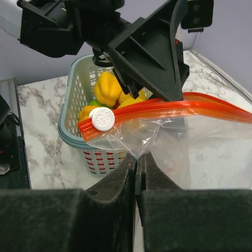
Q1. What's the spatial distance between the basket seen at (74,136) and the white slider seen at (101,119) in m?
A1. Close to 0.237 metres.

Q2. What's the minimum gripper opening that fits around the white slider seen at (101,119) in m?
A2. Best guess: 0.015 metres.

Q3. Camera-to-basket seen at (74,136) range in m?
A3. 0.352 metres from the camera.

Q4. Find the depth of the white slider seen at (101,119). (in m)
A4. About 0.135 metres from the camera.

